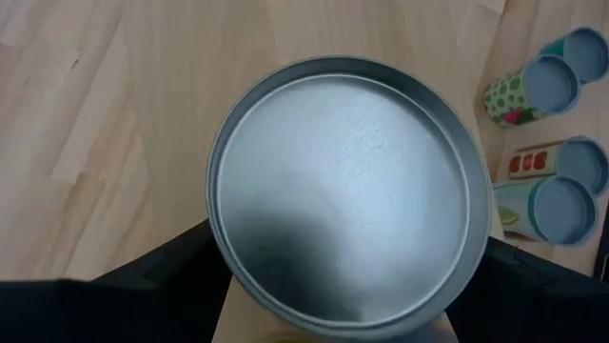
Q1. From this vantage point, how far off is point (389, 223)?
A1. 0.078m

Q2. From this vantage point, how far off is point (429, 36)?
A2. 0.190m

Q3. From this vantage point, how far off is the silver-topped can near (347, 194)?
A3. 0.081m

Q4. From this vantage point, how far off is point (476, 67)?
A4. 0.365m

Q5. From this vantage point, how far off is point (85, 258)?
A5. 0.282m

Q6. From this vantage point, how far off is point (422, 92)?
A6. 0.084m

